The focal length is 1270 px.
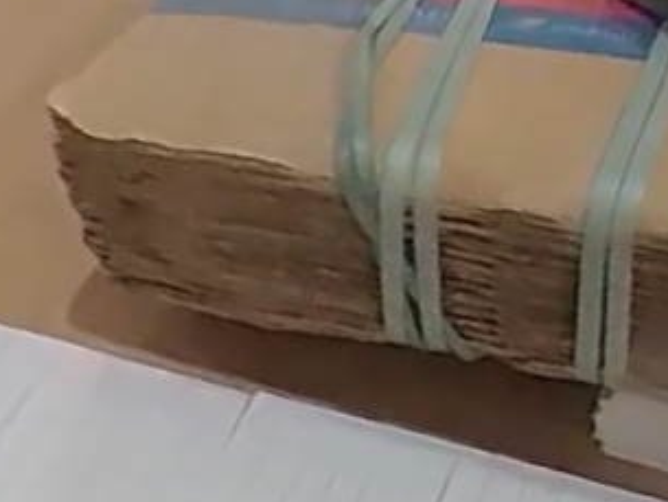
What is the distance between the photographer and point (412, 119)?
515mm

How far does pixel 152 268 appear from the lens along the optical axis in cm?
57.2

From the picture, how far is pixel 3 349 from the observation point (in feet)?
1.950

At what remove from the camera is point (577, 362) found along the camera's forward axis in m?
0.505

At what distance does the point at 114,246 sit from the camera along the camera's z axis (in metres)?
0.573

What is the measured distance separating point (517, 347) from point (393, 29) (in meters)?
0.149

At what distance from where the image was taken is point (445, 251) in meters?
0.494

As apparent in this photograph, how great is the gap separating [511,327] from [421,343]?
4.5 cm

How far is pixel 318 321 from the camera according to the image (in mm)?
552

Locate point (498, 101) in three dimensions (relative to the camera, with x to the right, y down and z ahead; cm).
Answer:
(6.6, -6.0, 50.6)

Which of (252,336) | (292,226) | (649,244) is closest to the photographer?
(649,244)

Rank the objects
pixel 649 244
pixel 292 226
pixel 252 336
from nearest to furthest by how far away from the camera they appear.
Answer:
pixel 649 244
pixel 292 226
pixel 252 336

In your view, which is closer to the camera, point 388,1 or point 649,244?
point 649,244

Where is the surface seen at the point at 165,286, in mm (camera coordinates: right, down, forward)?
(-75, 16, 576)

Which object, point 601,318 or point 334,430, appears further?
point 334,430

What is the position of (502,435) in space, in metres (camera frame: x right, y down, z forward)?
(0.074, 0.081, 0.555)

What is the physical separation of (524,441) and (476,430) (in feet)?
0.071

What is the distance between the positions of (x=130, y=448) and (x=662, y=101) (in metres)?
0.260

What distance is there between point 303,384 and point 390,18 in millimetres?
169

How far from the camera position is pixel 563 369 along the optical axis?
509 mm

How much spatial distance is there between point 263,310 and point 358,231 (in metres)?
0.078

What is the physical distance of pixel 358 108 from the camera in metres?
0.522

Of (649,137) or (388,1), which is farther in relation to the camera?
(388,1)
